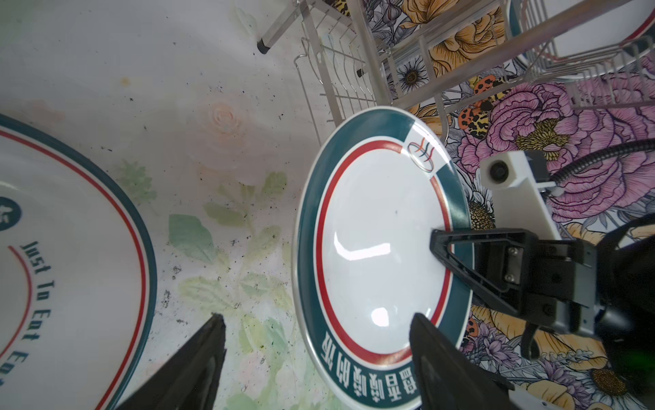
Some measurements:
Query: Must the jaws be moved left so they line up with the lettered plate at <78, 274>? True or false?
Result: True.
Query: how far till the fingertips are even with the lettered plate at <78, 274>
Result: Approximately 5.0 centimeters.
